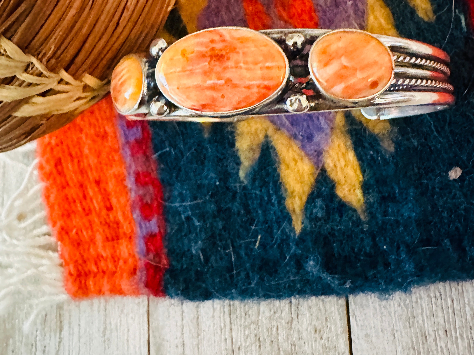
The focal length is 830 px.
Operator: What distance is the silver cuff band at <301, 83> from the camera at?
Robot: 14.9cm
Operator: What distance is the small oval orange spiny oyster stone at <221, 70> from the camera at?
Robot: 14.7cm
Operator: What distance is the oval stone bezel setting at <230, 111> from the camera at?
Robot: 14.7cm
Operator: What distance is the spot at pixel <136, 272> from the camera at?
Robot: 18.5cm
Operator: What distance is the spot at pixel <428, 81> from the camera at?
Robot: 15.9cm
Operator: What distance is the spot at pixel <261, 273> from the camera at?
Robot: 17.8cm
